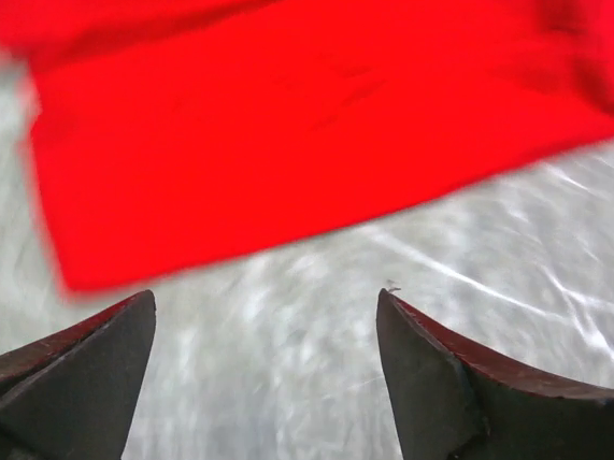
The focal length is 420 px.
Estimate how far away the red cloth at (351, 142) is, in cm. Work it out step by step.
Actual size ≈ 37.2 cm
Opposite edges: (30, 142), (585, 142)
Size in pixels = 585 − 30 = 555 px
Depth = focal length × actual size ÷ size in pixels = 420 × 37.2 ÷ 555 = 28.2 cm
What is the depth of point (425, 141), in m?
0.282
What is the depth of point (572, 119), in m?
0.300
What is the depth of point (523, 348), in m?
0.304
